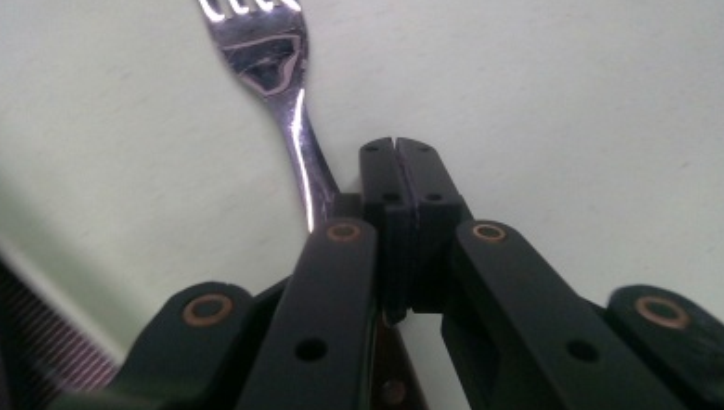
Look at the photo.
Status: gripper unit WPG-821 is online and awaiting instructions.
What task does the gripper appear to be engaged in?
Handling or picking up a fork
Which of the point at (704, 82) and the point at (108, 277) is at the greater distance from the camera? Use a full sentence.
Of the point at (704, 82) and the point at (108, 277), the one with the larger depth is the point at (704, 82).
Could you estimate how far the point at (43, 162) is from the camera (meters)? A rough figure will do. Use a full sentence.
The camera sees the point at (43, 162) at a depth of 0.10 m.
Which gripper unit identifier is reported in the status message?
WPG-821
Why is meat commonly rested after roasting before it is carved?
Resting helps the meat retain more of its juices when it is carved.
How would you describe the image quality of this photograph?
The image is somewhat soft and grainy, with muted colours.
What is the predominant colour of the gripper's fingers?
Black
